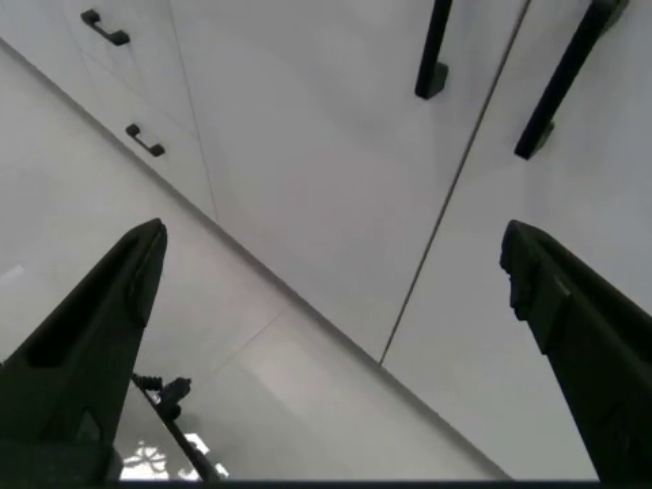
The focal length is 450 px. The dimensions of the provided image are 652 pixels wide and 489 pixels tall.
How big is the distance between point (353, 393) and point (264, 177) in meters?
0.40

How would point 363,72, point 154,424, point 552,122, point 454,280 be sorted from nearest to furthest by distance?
point 552,122 < point 363,72 < point 454,280 < point 154,424

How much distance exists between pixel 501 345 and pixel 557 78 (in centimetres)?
27.9

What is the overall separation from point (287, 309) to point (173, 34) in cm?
50.2

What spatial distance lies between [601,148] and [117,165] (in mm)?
1023

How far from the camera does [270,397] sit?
750mm

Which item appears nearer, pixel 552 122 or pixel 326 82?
pixel 552 122

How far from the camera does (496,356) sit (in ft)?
1.48

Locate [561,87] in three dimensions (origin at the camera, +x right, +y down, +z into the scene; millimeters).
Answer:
(120, -81, 233)

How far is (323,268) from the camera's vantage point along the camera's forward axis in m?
0.62

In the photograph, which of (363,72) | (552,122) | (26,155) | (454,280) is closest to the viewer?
(552,122)

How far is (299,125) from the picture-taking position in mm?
460

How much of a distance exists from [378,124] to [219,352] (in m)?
0.56

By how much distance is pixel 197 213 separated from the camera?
0.96m

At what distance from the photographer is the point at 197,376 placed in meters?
0.77

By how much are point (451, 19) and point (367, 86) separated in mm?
95

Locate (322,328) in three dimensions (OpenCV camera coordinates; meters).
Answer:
(-0.009, 0.156, 0.821)

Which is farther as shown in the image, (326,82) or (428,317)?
(428,317)

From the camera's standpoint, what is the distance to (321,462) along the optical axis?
695 mm

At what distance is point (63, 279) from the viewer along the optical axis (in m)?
0.87

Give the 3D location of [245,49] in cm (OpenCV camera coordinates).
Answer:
(-8.4, -19.9, 45.0)

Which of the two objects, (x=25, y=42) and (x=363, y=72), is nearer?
(x=363, y=72)

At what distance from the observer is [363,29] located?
13.00 inches
